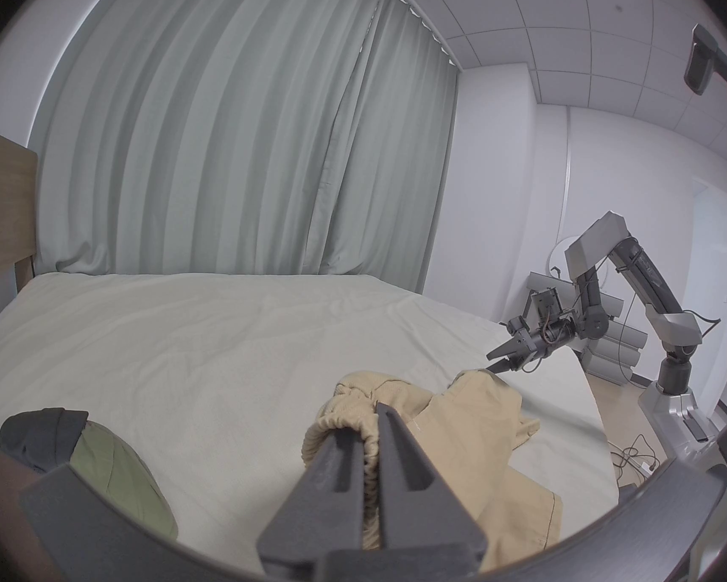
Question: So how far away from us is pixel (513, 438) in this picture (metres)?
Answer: 0.21 m

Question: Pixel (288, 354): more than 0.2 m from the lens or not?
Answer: yes

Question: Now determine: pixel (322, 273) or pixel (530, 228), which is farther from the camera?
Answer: pixel (530, 228)

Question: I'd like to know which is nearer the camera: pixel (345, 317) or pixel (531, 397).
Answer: pixel (531, 397)

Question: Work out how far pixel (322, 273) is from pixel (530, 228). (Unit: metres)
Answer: 2.31 m

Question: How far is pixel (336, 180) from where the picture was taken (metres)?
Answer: 1.23 m

